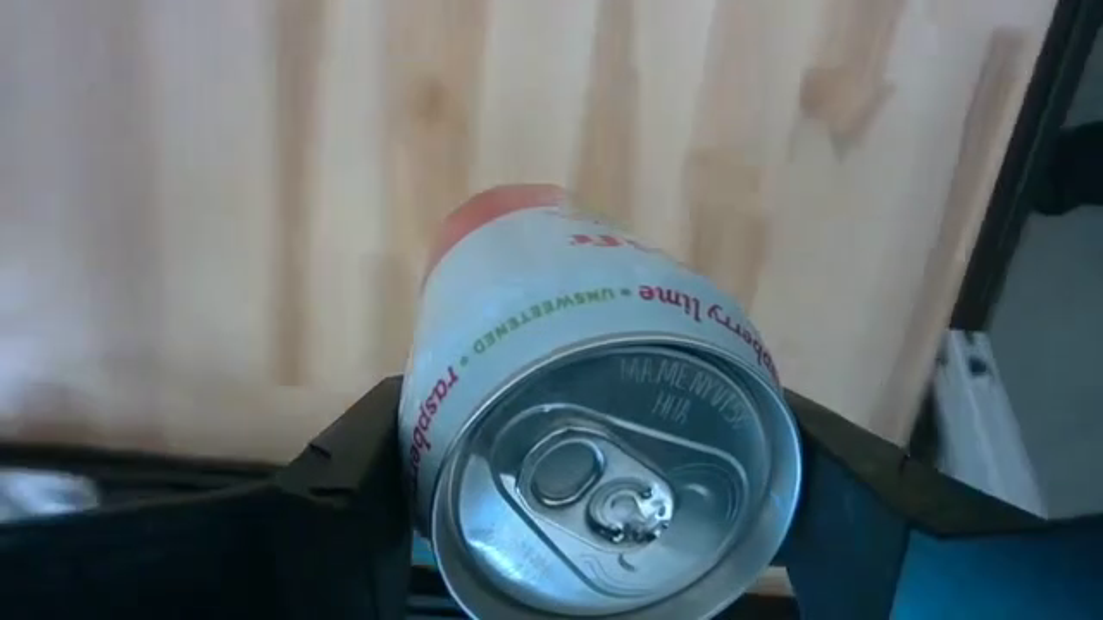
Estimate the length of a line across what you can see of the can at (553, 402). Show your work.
Physical size ≈ 5.5 cm
Opposite edges: (402, 402), (783, 402)
Size in pixels = 783 - 402 = 381 px
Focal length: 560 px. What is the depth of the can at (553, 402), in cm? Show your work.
Depth = focal length × physical size / size in pixels = 560 × 5.5 / 381 = 8.1 cm
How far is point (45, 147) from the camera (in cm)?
24.1
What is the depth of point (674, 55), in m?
0.237
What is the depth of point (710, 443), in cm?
8.0
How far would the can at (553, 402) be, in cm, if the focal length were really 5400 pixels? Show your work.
Depth = focal length × physical size / size in pixels = 5400 × 5.5 / 381 = 78.0 cm
